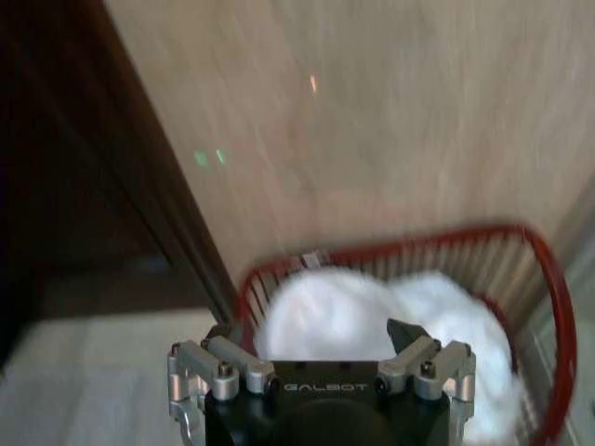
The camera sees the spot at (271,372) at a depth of 12 centimeters.
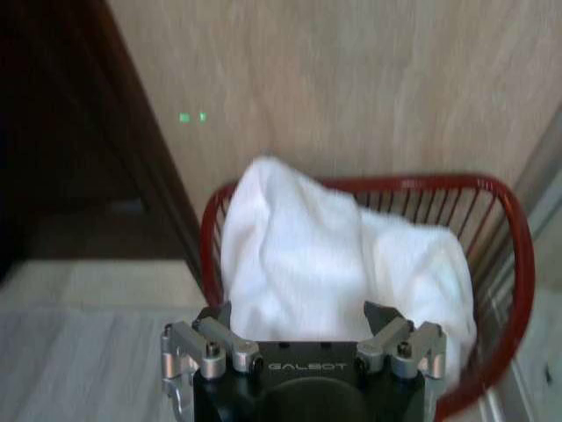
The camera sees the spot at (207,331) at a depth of 14 centimeters.
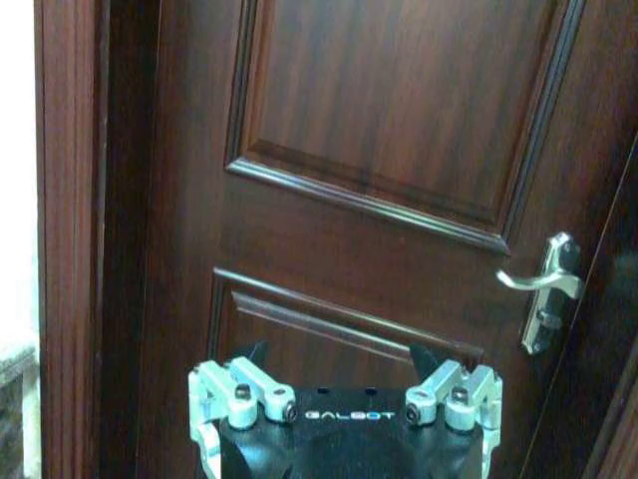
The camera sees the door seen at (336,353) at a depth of 53 centimeters.
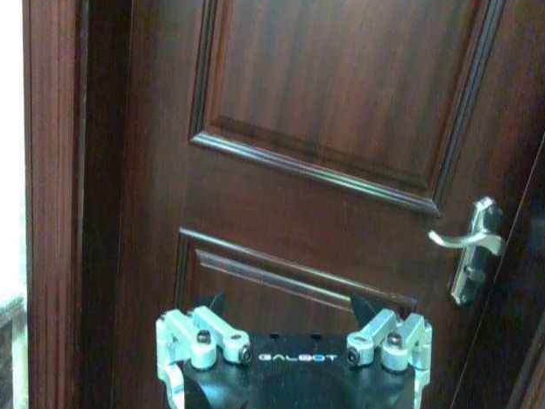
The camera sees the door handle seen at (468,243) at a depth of 43 centimeters.
